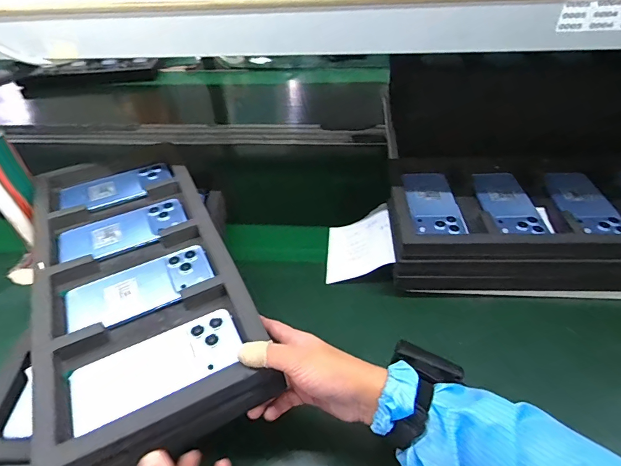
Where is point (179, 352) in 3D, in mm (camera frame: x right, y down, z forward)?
(-132, 121, 404)

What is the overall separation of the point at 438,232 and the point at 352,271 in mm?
146

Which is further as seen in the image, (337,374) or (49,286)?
(49,286)

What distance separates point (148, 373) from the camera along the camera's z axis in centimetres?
39.3

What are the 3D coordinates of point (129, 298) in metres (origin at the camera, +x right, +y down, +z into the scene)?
(-0.204, 0.074, 0.450)

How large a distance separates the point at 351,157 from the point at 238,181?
1.057 feet

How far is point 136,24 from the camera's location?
0.483 m

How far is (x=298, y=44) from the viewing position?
0.488 m

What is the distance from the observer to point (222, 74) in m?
1.287

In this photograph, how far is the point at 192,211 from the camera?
1.784ft

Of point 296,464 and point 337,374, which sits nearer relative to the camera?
point 337,374

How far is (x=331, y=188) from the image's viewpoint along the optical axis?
96.3 cm

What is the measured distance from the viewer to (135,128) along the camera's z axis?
107.6 centimetres

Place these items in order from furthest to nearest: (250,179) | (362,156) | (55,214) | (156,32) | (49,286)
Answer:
1. (250,179)
2. (362,156)
3. (55,214)
4. (156,32)
5. (49,286)

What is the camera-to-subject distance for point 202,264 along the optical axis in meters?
0.485

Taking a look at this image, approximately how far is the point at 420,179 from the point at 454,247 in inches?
5.51

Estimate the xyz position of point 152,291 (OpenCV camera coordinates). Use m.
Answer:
(-0.180, 0.067, 0.456)

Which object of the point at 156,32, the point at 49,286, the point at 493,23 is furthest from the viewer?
the point at 156,32

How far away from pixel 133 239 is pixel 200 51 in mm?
258

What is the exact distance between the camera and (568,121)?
56.3cm

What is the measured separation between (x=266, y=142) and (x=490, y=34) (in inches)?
25.82

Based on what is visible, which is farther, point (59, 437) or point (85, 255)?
point (85, 255)

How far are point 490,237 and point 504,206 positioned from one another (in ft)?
0.215
